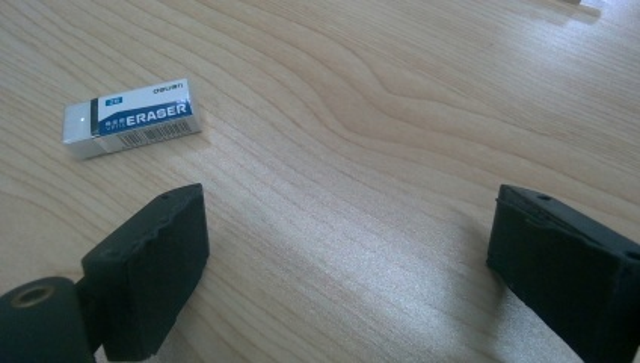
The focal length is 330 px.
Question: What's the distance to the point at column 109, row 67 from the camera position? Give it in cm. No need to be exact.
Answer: About 14 centimetres from the camera.

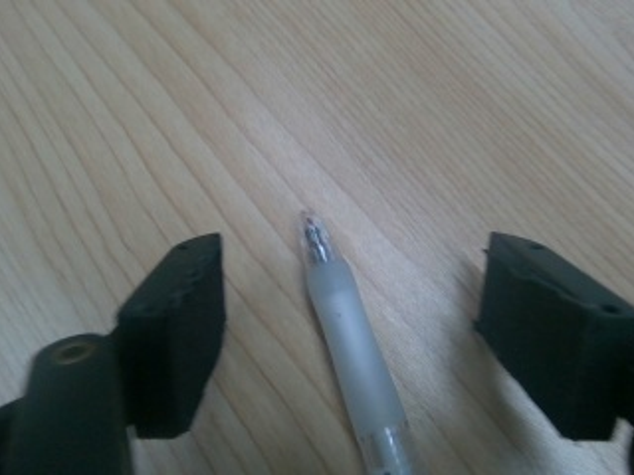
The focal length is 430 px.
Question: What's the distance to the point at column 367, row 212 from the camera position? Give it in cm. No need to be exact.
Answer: About 12 centimetres from the camera.

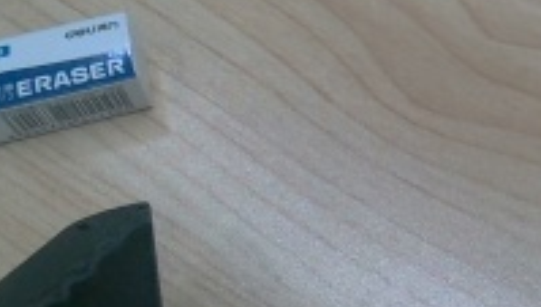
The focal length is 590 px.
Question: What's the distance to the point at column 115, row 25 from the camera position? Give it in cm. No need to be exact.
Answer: About 13 centimetres from the camera.

